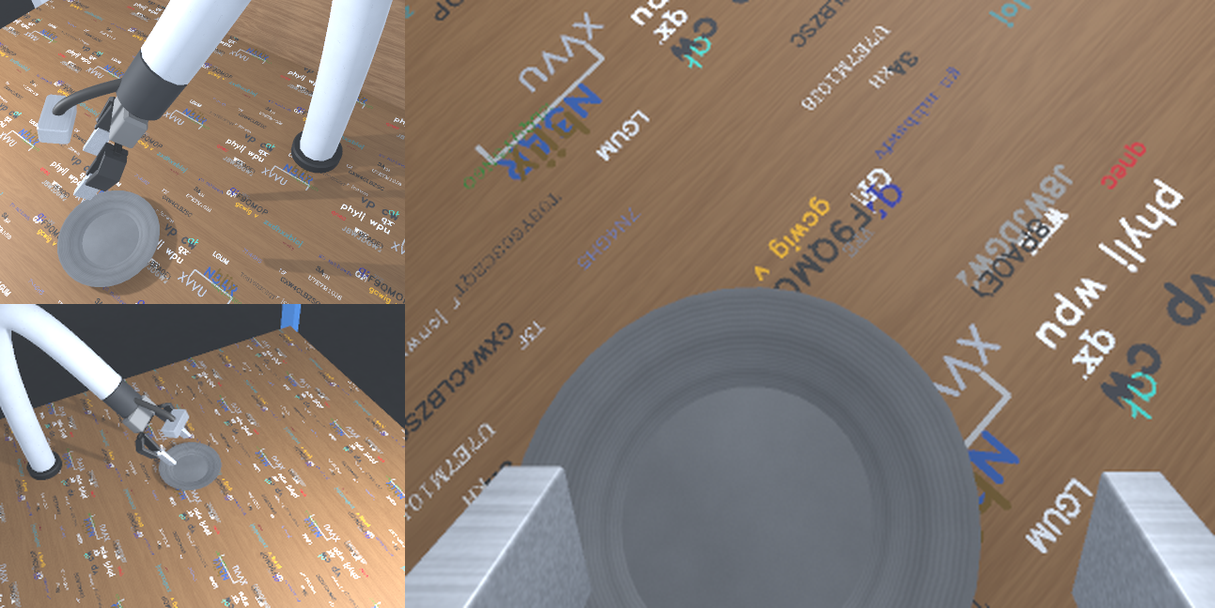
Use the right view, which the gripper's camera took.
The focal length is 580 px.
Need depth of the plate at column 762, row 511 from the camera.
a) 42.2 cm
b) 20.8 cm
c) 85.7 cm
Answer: b
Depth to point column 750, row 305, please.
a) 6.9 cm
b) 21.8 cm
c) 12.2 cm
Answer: b
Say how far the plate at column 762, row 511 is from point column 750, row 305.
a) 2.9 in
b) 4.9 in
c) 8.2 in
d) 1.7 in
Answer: a
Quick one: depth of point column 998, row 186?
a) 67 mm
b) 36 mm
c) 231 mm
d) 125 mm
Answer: c
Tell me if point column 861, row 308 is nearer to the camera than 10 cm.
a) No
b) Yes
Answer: a
